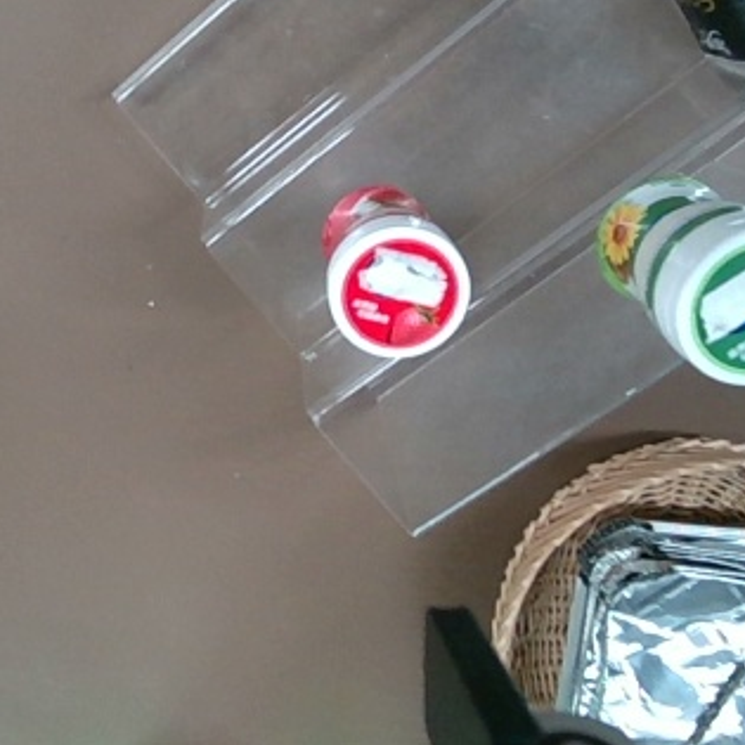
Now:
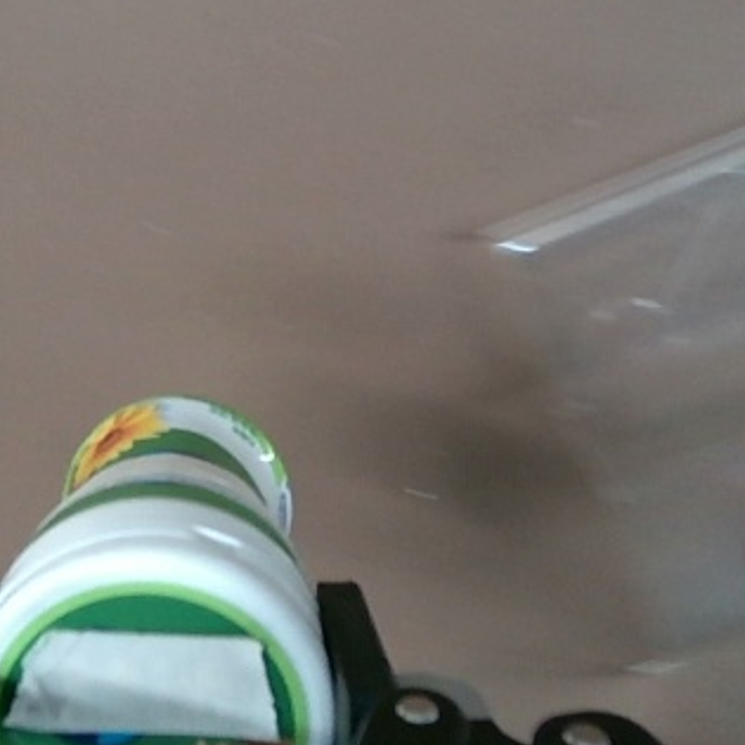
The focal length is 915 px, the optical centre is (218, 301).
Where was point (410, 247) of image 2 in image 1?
[64, 112]
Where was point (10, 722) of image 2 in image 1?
moved
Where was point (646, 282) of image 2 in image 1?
[249, 84]
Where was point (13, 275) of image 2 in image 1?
out of view
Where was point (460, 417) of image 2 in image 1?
[153, 232]
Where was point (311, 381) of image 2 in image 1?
[34, 238]
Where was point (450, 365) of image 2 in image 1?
[130, 194]
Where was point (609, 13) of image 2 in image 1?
out of view
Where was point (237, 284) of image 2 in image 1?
out of view
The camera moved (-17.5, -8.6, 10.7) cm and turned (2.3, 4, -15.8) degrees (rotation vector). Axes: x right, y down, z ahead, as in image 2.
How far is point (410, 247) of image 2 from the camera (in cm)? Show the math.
In image 1: (64, 112)
Lens distortion: small
With the camera's turn undone = (64, 112) rotated by (-2.3, -4, 15.8) degrees = (53, 104)
Shift in x = 53 − 410 = -357 px
Pixels from centre = 53 − 218 = -165 px
Depth = (focal length × move right − pixels from centre × move ahead) ÷ shift = (915 × (-17.5) − (-165) × 10.7) ÷ (-357) = (-16012.5 − (-1765.5)) ÷ (-357) = -14247 ÷ (-357) = 39.9 cm
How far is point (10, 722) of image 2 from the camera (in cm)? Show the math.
In image 1: it moved, so can't triangulate
Estimated depth ≈ 12.5 cm
